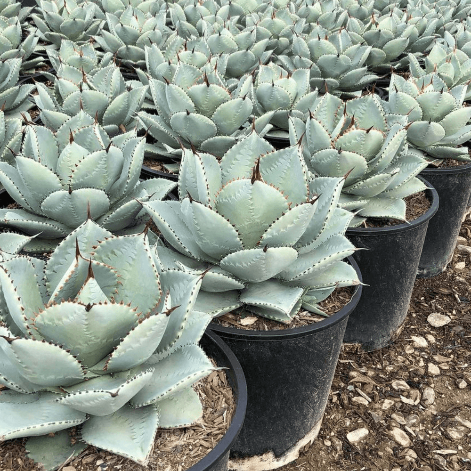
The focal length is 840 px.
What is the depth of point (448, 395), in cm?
176.7
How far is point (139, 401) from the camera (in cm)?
112.3
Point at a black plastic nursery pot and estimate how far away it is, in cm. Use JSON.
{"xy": [385, 277], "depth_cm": 178.0}
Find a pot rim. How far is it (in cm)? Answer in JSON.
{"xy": [297, 329], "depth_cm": 136.7}
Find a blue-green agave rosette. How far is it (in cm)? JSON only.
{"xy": [259, 227], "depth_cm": 130.5}
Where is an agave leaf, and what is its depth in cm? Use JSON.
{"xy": [86, 328], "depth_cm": 105.7}
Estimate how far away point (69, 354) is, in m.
1.047
